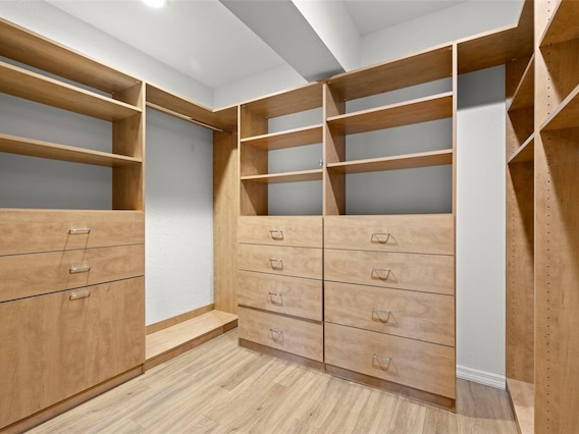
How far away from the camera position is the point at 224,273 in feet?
10.0

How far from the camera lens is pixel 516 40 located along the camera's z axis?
5.27 feet

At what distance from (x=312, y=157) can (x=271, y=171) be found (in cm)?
45

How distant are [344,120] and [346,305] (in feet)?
4.27

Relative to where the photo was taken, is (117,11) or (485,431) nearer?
(485,431)

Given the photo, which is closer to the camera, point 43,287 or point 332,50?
point 43,287

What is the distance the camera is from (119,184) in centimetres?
220

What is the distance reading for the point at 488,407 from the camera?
1.67 m

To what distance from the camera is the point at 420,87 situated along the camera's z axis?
2091 mm

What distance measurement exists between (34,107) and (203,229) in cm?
164

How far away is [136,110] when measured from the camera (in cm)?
202

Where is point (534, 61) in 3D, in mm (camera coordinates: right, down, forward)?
(1027, -651, 1179)

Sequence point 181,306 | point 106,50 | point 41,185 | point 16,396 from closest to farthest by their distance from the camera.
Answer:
point 16,396 → point 41,185 → point 106,50 → point 181,306

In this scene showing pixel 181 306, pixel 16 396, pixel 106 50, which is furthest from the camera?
pixel 181 306

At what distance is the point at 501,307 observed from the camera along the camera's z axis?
1865mm

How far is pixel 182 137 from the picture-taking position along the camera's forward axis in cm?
280

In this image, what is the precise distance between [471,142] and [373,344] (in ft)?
4.99

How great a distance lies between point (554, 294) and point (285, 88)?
97.4 inches

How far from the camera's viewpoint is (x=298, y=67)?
201 cm

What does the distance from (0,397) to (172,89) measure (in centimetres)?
250

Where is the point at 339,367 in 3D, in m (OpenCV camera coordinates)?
(0.35, 1.05, 1.97)

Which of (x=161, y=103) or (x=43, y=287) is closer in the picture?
(x=43, y=287)

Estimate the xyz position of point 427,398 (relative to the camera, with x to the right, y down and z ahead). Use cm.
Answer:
(83, 109, 170)
